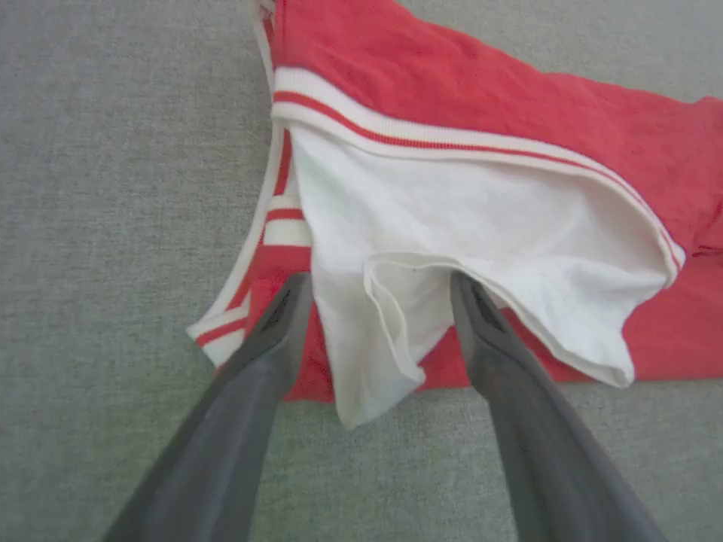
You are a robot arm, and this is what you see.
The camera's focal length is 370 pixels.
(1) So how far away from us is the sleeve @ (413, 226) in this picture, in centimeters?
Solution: The sleeve @ (413, 226) sits about 12.1 centimeters away.
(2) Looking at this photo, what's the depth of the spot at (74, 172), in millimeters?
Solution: I'd estimate 123 millimeters.
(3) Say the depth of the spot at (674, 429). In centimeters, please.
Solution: Close to 14.0 centimeters.
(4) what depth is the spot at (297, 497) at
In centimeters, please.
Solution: Approximately 10.9 centimeters.
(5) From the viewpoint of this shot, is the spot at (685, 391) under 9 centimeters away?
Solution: no
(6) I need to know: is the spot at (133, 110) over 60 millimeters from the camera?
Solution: yes
